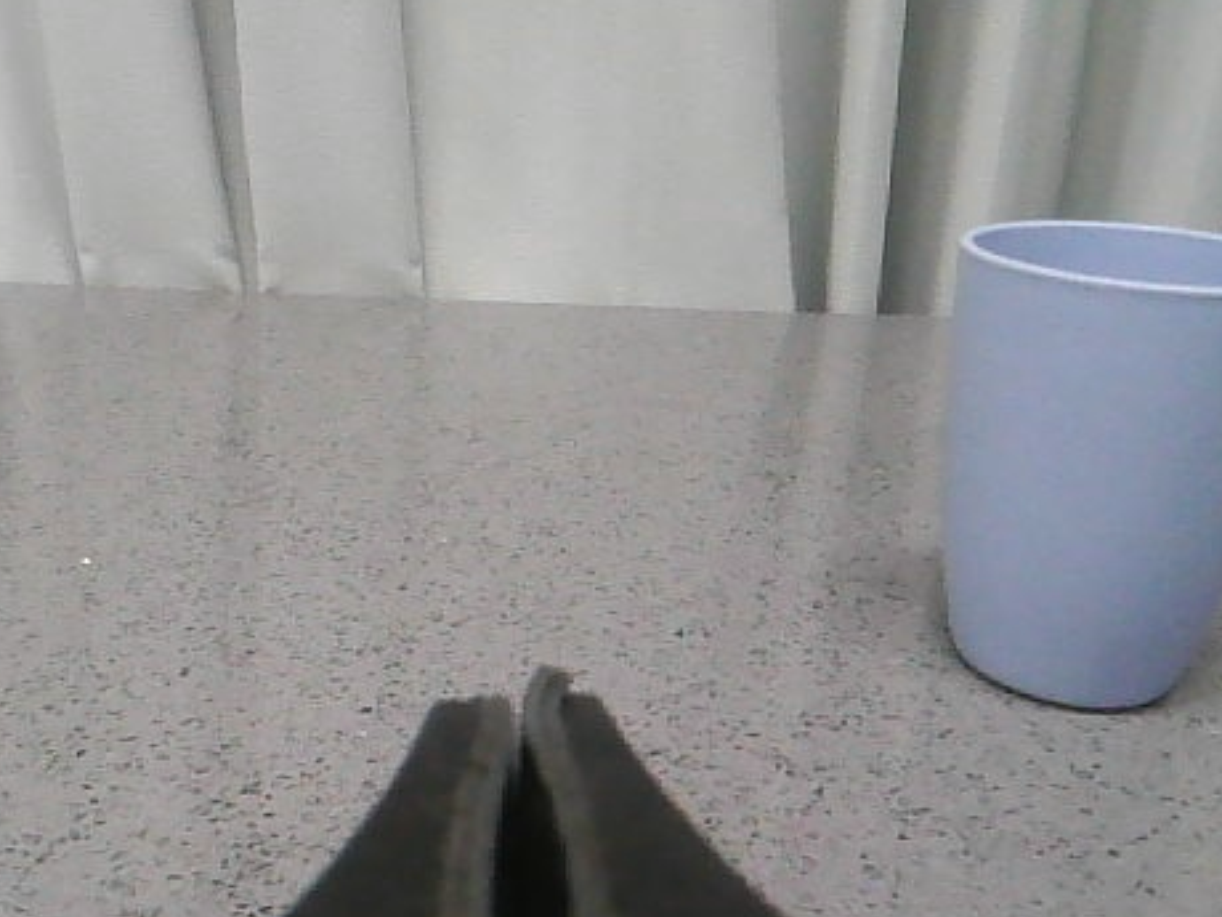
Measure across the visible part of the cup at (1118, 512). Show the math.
True size ~ 12.1 cm
Edges: (1094, 709), (1154, 226)
Size in the image = sqrt((1154 - 1094)**2 + (709 - 226)**2) = 487 px
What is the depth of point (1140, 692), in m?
0.312
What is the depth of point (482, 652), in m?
0.332
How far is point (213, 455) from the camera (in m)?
0.463
